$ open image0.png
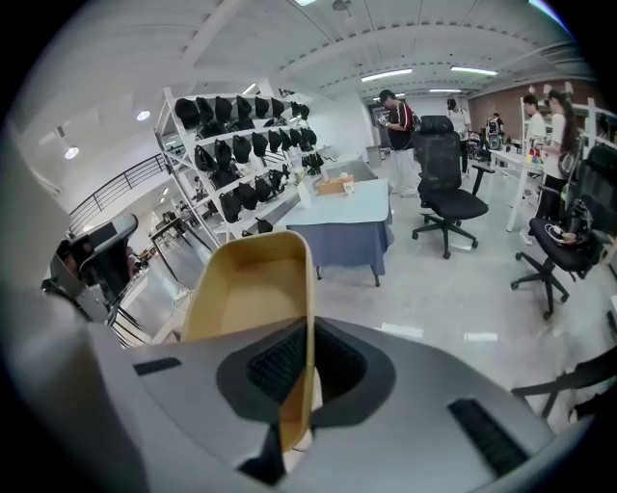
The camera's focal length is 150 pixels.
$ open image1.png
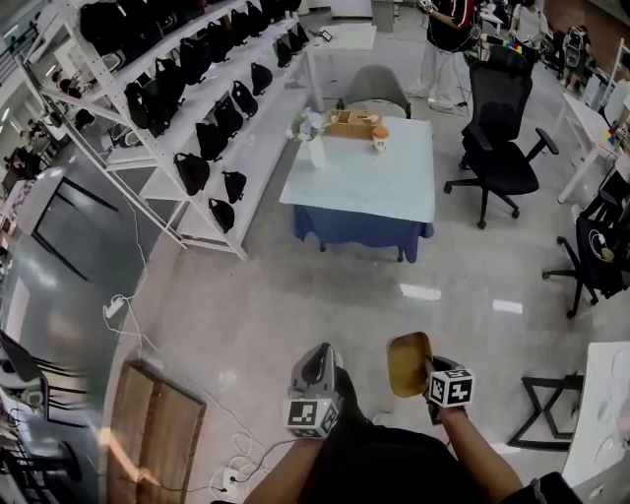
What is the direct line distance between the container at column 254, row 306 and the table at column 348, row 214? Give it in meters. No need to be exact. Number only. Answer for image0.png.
0.8
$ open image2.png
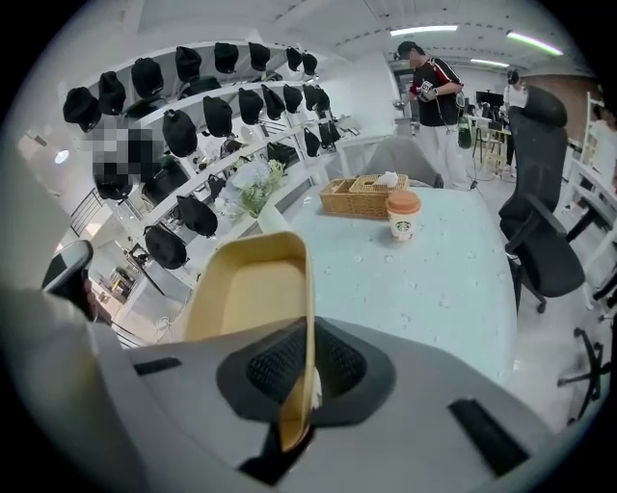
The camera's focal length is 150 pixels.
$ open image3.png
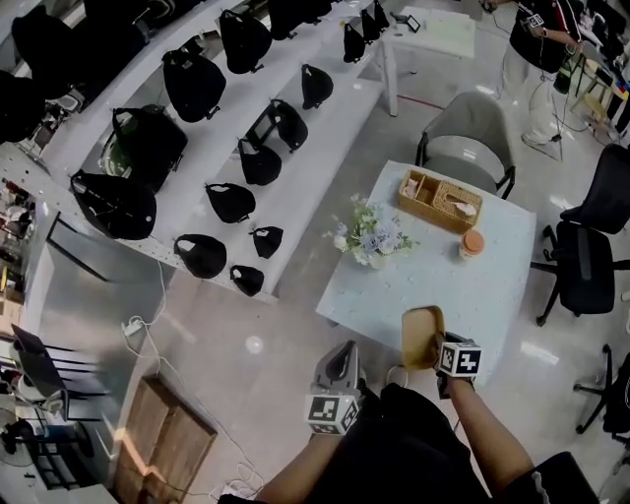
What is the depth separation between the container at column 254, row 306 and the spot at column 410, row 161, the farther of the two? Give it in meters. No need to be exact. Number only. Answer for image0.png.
1.7
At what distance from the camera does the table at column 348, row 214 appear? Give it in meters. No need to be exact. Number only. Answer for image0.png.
0.8
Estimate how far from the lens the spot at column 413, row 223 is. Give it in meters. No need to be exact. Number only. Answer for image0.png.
1.6
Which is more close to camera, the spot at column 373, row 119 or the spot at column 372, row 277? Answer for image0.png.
spot at column 372, row 277
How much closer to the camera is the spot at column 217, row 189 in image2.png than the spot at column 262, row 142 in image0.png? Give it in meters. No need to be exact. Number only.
0.6
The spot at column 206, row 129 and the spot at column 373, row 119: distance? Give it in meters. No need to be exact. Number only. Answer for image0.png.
5.9
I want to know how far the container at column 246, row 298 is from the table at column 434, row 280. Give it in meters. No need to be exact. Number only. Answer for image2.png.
0.4
